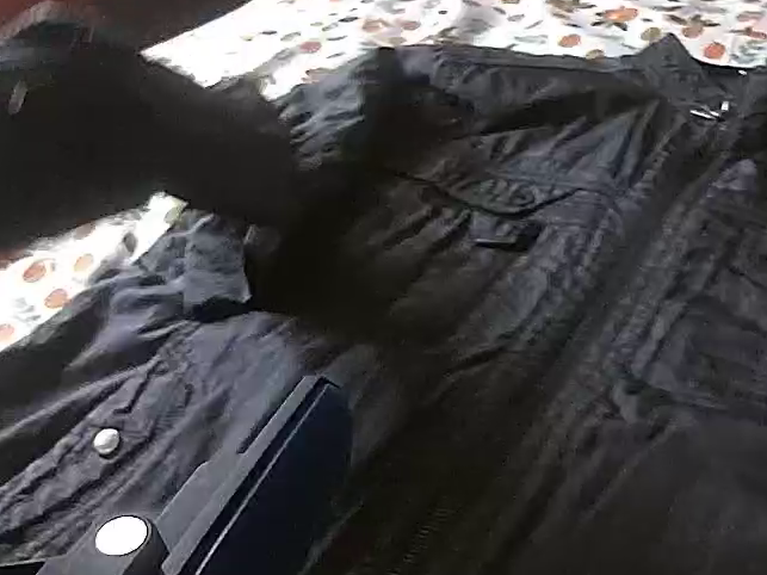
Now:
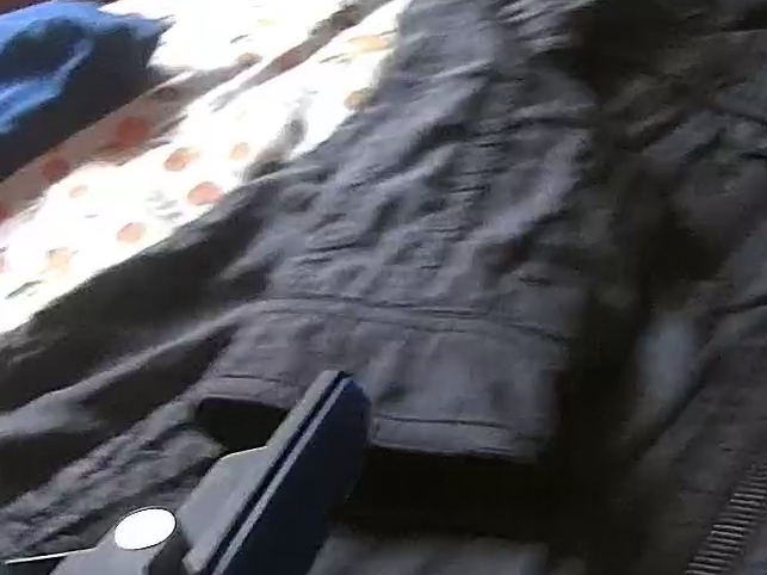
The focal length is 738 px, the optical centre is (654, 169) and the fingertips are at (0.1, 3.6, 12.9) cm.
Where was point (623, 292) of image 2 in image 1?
[361, 361]
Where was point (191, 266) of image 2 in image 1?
[50, 356]
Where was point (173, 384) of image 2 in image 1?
[39, 446]
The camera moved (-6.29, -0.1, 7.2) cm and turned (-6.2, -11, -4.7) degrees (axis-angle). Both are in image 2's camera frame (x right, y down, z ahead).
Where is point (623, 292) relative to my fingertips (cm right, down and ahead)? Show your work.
Match in image 1: (361, 361)
Lens distortion: too large to triangulate
Estimated depth ≈ 24.6 cm
Right of the camera = (x - centre x) · depth / focal length = (623 - 654) · 24.6 / 738 = -1.0 cm
Down from the camera = (y - centre y) · depth / focal length = (292 - 169) · 24.6 / 738 = 4.1 cm
From the fingertips = (right, down, depth) - fingertips = (-1.0, 4.1, 24.6) - (0.1, 3.6, 12.9) = (-1.1, 0.5, 11.7) cm
Would closing now pinch that exact spot? no
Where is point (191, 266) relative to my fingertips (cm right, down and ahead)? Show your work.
Match in image 1: (50, 356)
Lens distortion: too large to triangulate
Estimated depth ≈ 26.3 cm
Right of the camera ≈ -19.4 cm
Down from the camera ≈ 4.1 cm
From the fingertips = (right, down, depth) - fingertips = (-19.4, 4.1, 26.3) - (0.1, 3.6, 12.9) = (-19.5, 0.5, 13.4) cm
Would closing now pinch that exact spot? no
